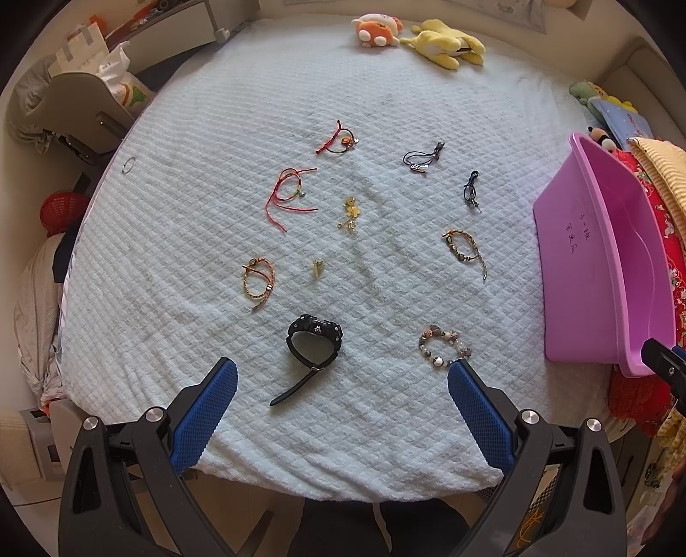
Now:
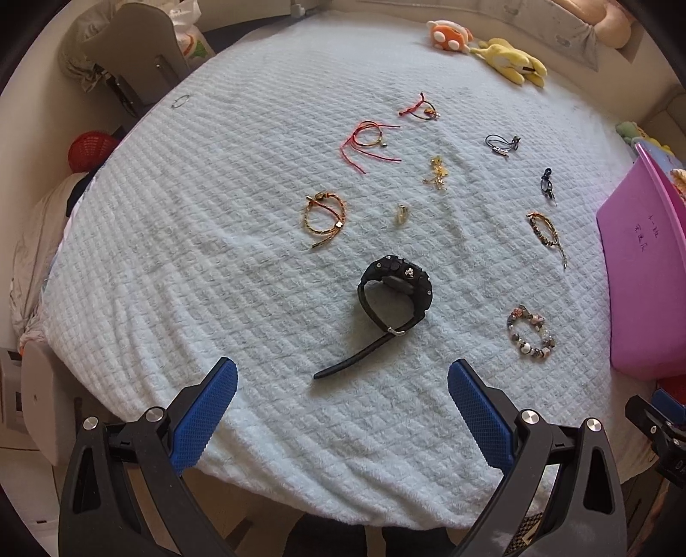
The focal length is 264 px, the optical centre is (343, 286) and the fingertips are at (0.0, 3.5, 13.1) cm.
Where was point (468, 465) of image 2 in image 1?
[395, 455]
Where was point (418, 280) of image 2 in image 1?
[325, 333]
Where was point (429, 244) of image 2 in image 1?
[343, 288]
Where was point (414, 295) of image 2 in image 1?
[329, 339]
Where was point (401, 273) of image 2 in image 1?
[312, 330]
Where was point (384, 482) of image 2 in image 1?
[332, 469]
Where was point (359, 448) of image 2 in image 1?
[310, 447]
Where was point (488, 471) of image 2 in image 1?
[413, 459]
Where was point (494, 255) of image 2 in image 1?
[405, 285]
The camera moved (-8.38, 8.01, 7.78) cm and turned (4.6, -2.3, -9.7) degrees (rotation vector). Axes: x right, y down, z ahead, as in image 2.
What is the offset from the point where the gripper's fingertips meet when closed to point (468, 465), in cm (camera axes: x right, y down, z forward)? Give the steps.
Match in image 1: (395, 455)
Lens distortion: too large to triangulate
Estimated depth: about 19.6 cm
Right of the camera: about 12.5 cm
Down from the camera: about 17.8 cm
From the fingertips = (right, down, depth) - fingertips = (12.5, 17.8, 19.6) - (0.0, 3.5, 13.1) = (12.5, 14.3, 6.5) cm
Would the fingertips close on that exact spot? no
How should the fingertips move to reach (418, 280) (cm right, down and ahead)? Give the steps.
Match in image 1: (325, 333)
Lens distortion: small
Corrected for the turn = (325, 333) rotated by (-4.6, 2.3, 9.7) degrees = (326, 352)
Shift in x = 326 - 418 = -92 px
Pixels from centre = 326 - 343 = -17 px
Depth = (focal length * move right - pixels from centre * move ahead) / shift = (264 * (-8.38) - (-17) * 7.78) / (-92) = (-2212.32 - (-132.26)) / (-92) = -2080.06 / (-92) = 22.6 cm
Right of the camera: about 6.6 cm
Down from the camera: about -0.5 cm
From the fingertips = (right, down, depth) - fingertips = (6.6, -0.5, 22.6) - (0.0, 3.5, 13.1) = (6.6, -4.0, 9.5) cm
Would the fingertips close on that exact spot? no
